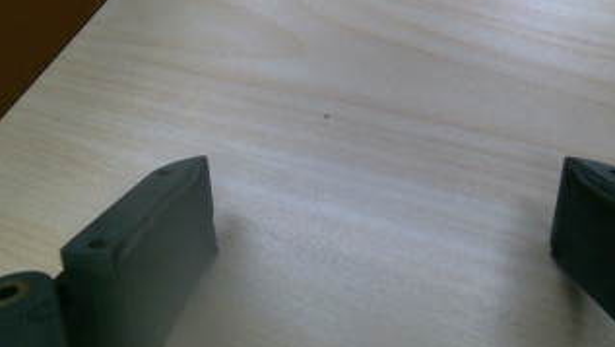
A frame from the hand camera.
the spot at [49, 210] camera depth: 122mm
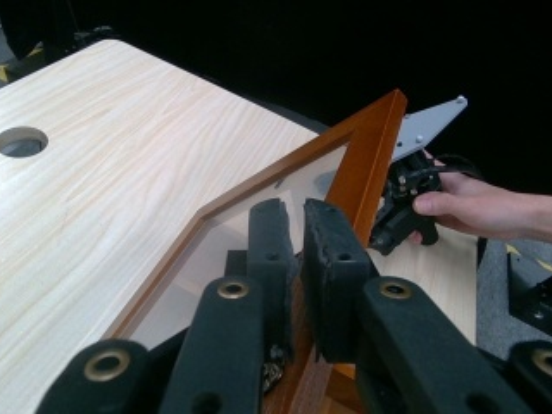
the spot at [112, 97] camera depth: 475mm
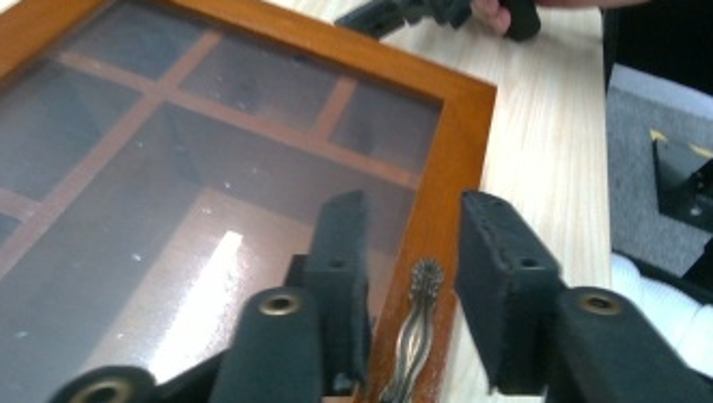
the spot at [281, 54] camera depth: 220mm
